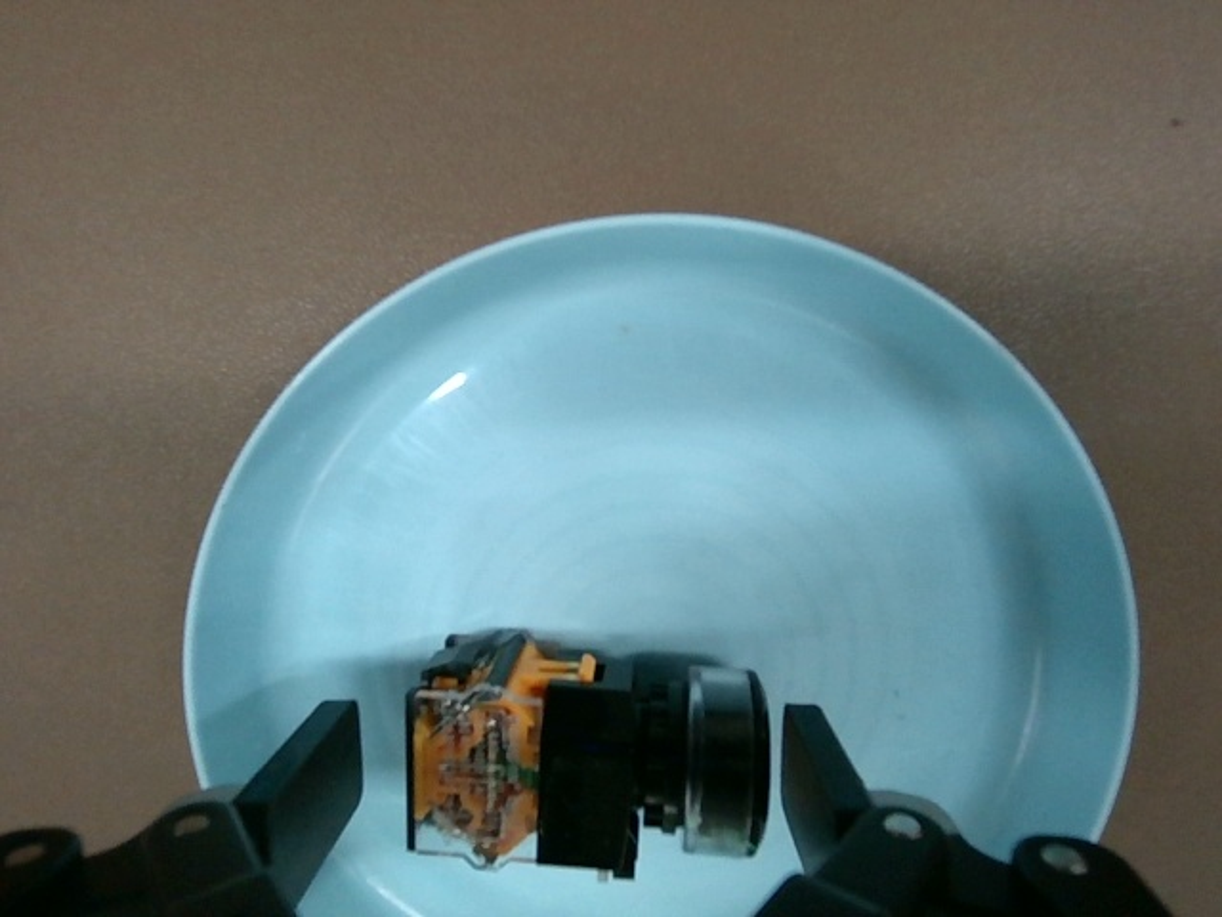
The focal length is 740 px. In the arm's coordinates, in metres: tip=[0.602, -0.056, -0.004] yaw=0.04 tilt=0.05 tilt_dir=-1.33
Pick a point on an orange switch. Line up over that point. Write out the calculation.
Orange switch: pixel (573, 765)
Spot straight below the gripper: (570, 746)
Error right in the picture: about 0.002 m
Error up in the picture: about 0.012 m (measured parallel to the ground, though from here the point appears below the landing spot)
Picture right, in the arm's axes = (cos(yaw), sin(yaw)) = (cos(0.04), sin(0.04)) = (0.999, 0.040)
Picture up, in the arm's axes = (-sin(yaw), cos(yaw)) = (-0.040, 0.999)
Move = error right * picture right + error up * picture up = 0.002 * (0.999, 0.040) + 0.012 * (-0.040, 0.999) = (0.002, 0.012) m
Goal = tip + move = (0.602, -0.056) + (0.002, 0.012) = (0.604, -0.044) m
Length of the move = sqrt(0.002^2 + 0.012^2) = 0.012 m
Lined up already (within 0.02 m)? 0.012 < 0.02, so yes
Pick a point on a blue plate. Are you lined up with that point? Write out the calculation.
Blue plate: pixel (669, 383)
Spot straight below the gripper: (570, 746)
Error right in the picture: about 0.022 m
Error up in the picture: about 0.080 m
Picture right, in the arm's axes = (cos(yaw), sin(yaw)) = (cos(0.04), sin(0.04)) = (0.999, 0.040)
Picture up, in the arm's axes = (-sin(yaw), cos(yaw)) = (-0.040, 0.999)
Move = error right * picture right + error up * picture up = 0.022 * (0.999, 0.040) + 0.080 * (-0.040, 0.999) = (0.019, 0.081) m
Goal = tip + move = (0.602, -0.056) + (0.019, 0.081) = (0.621, 0.025) m
Length of the move = sqrt(0.019^2 + 0.081^2) = 0.083 m
Lined up (within 0.02 m)? 0.083 >= 0.02, so no
